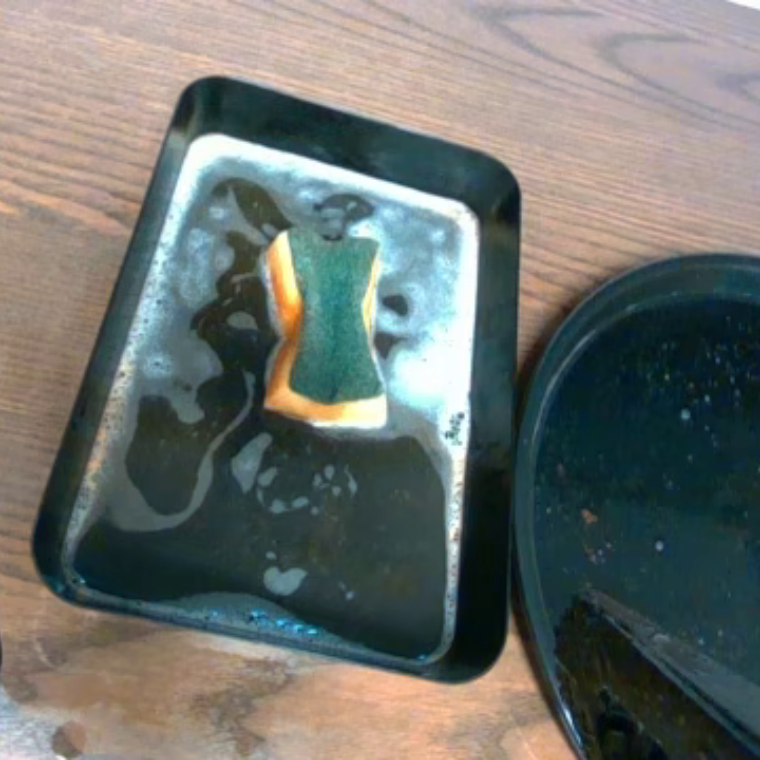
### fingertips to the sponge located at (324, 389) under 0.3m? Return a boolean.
True

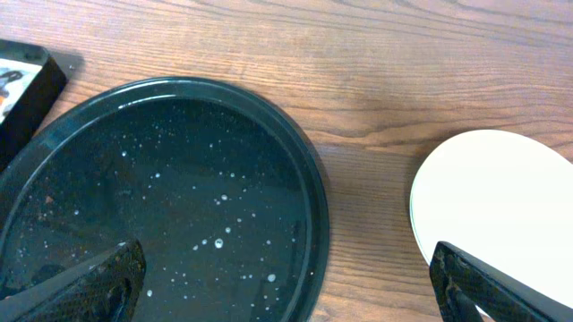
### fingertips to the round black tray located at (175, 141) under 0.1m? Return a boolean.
False

